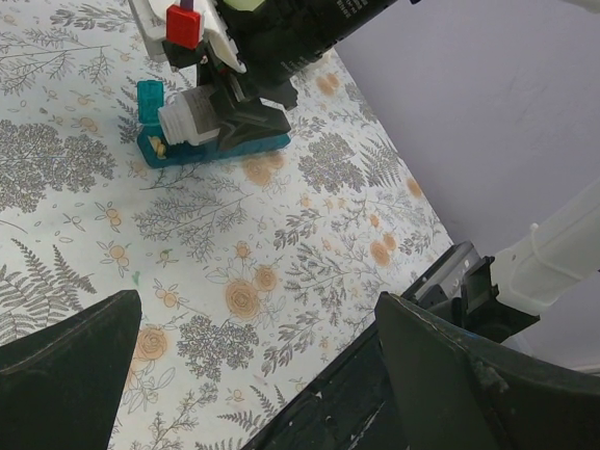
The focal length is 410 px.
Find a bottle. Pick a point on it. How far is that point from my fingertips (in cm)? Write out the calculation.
Where the fingertips would meet: at (258, 302), depth ≈ 14.9 cm
Bottle: at (188, 120), depth ≈ 36.6 cm
Ahead = object depth - fingertip depth = 36.6 - 14.9 = 21.7 cm
Right of the fingertips ≈ -6.5 cm
Down from the fingertips ≈ -13.8 cm
Straight-line distance = √(ahead² + right² + down²) = √(21.7² + (-6.5)² + (-13.8)²) = 26.5 cm
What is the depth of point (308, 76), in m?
0.66
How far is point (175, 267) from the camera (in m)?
0.37
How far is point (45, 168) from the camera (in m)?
0.34
